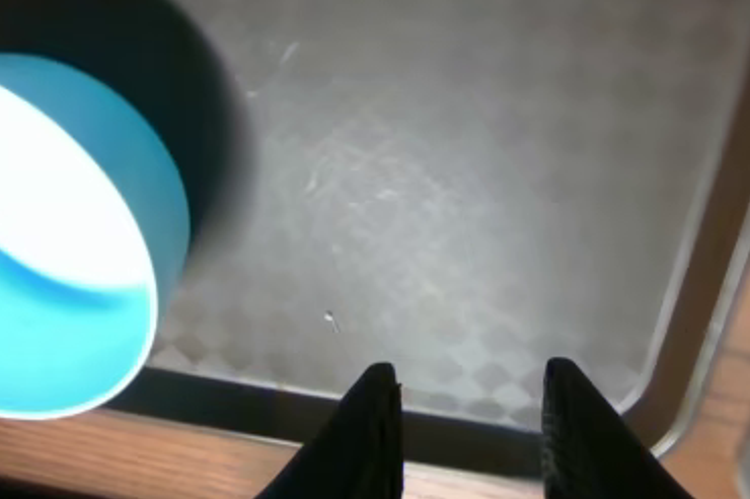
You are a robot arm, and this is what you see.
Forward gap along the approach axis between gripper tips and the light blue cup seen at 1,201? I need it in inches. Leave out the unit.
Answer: 5.3
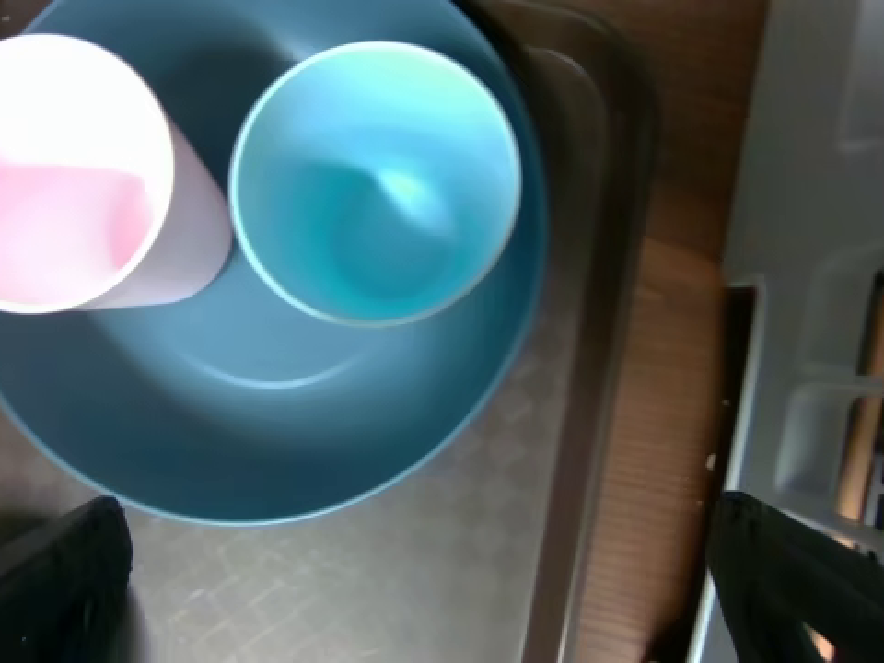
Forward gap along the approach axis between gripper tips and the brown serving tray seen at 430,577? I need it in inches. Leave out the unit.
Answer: 4.0
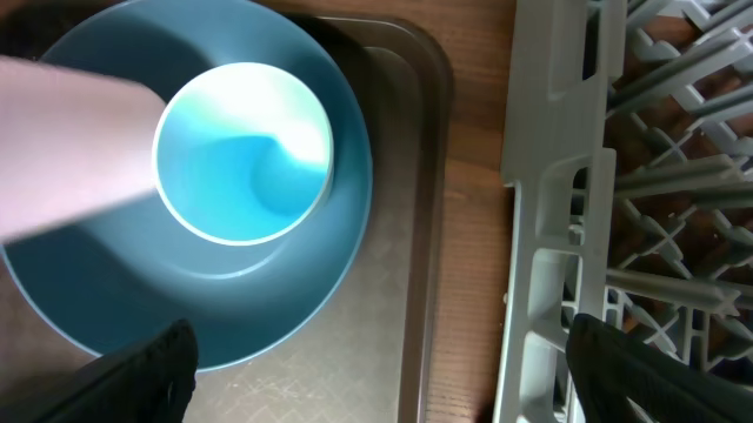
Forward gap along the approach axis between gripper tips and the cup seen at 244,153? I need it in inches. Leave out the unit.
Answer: 5.7
